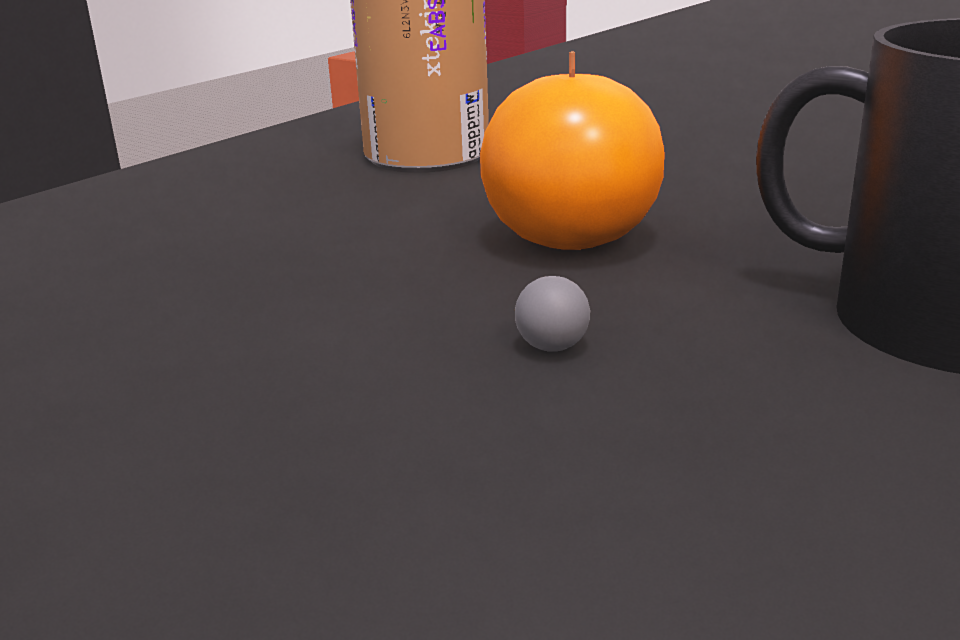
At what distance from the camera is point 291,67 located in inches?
227.47

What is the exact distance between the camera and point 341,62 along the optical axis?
315.3 cm

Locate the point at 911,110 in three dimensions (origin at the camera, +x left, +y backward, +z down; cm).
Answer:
(-13.4, -30.1, -6.5)

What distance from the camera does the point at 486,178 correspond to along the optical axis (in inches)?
16.26

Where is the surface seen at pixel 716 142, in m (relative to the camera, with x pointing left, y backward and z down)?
(-0.141, -0.576, -0.106)

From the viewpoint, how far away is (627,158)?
38.9 centimetres

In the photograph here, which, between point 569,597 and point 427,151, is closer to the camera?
point 569,597

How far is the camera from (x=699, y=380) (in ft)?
1.052

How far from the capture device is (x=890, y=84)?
30.7 centimetres

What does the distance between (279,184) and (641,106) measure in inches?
8.68

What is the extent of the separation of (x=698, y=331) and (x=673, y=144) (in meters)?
0.250

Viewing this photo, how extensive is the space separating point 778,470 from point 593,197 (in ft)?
0.503

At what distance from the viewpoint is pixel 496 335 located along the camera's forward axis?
35.6 centimetres

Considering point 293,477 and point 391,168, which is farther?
point 391,168

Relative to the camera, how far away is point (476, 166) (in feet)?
1.803

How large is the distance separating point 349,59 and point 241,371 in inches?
115.93

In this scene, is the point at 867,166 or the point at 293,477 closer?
the point at 293,477

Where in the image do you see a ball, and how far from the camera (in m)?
[552, 313], 0.327 m
